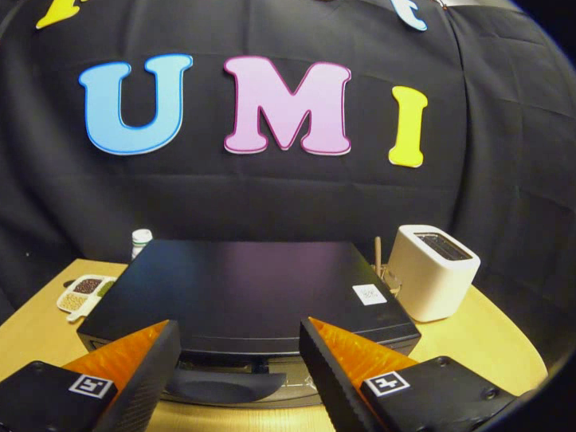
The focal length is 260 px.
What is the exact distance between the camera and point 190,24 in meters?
0.48

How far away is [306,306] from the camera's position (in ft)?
0.80

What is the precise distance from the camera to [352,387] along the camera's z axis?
0.07 metres

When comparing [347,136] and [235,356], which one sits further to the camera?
[347,136]

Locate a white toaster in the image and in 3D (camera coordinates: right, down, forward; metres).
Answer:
[432, 268], at (0.272, 0.107, 0.421)

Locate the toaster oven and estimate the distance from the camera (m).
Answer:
[244, 292], 0.261 m

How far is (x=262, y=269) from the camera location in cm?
31.0

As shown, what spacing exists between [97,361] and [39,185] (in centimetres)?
76.8

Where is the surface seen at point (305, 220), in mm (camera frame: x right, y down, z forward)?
(51, 14, 750)

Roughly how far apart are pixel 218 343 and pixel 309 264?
172 millimetres

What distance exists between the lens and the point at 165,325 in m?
0.12

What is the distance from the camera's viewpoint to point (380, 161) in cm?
75.4

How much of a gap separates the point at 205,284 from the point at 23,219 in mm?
755

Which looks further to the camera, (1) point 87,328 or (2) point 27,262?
(2) point 27,262

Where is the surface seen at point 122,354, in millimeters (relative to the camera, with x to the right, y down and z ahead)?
(-72, 74, 85)

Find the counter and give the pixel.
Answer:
(29, 339)

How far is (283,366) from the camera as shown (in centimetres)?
18.8

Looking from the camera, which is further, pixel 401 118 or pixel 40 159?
pixel 401 118

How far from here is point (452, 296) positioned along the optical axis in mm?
391

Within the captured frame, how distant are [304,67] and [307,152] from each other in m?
0.28

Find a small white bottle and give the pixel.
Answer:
[142, 239]
